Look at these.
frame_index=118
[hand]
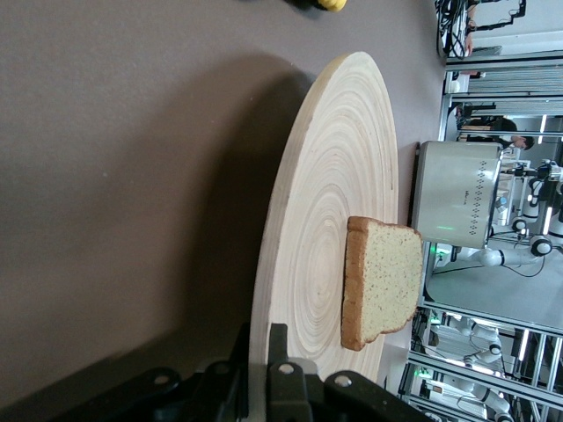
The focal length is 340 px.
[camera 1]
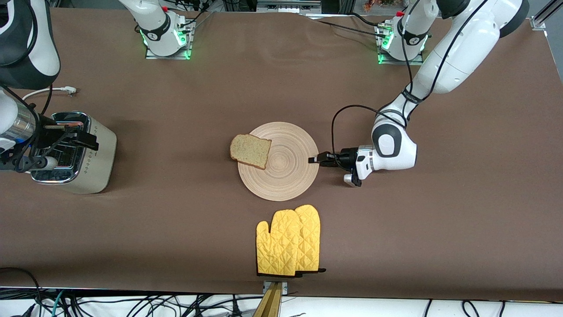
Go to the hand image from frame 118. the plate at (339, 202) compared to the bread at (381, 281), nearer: the plate
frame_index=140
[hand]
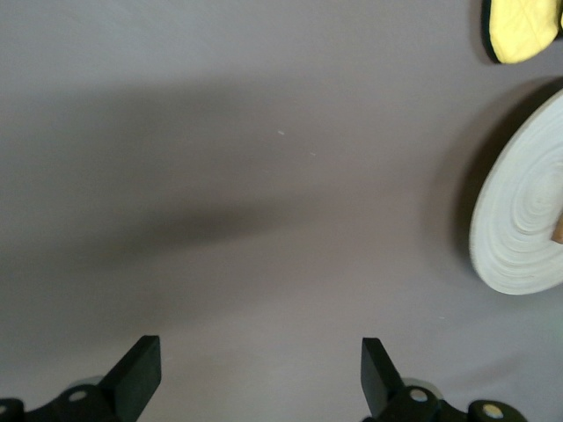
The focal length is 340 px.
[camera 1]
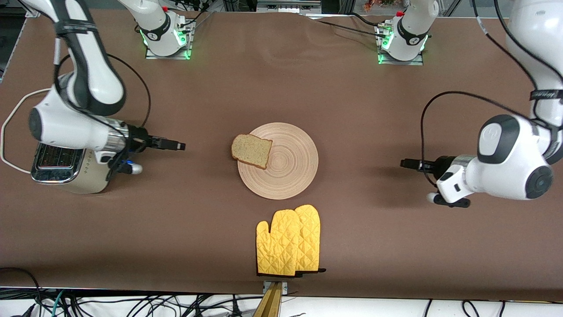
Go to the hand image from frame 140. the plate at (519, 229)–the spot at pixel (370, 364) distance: 17 inches
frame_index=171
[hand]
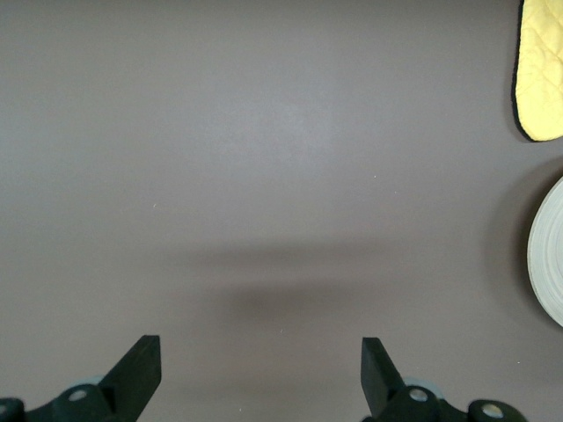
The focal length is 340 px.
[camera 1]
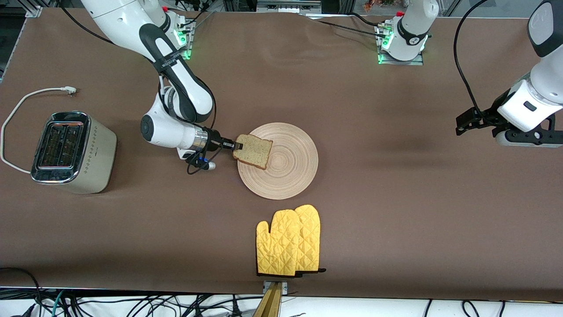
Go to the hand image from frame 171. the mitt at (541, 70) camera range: 19 inches
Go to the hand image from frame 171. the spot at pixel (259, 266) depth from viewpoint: 21 inches
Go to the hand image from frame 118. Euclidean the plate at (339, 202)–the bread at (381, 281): 4 inches
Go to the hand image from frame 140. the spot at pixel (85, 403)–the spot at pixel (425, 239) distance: 16 inches
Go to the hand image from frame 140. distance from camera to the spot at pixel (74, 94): 10 inches
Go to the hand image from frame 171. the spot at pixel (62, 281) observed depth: 21 inches
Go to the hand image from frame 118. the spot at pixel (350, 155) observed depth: 11 inches
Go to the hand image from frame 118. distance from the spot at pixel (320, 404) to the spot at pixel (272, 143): 6 inches
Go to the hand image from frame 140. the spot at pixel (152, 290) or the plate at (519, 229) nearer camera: the spot at pixel (152, 290)
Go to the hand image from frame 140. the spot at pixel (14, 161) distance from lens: 10 inches
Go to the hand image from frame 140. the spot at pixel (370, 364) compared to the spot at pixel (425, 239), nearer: the spot at pixel (370, 364)
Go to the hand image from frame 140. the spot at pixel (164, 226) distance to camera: 13 inches
